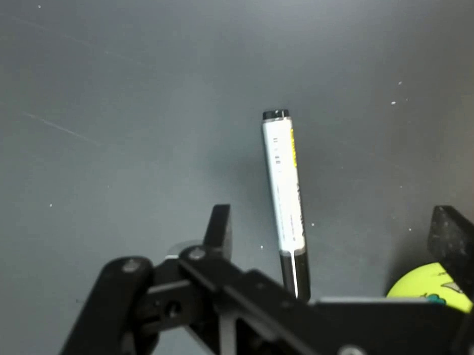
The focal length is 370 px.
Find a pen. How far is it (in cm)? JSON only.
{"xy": [276, 119], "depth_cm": 23.1}
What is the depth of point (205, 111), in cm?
24.6
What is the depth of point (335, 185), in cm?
24.9
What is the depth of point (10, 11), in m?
0.242
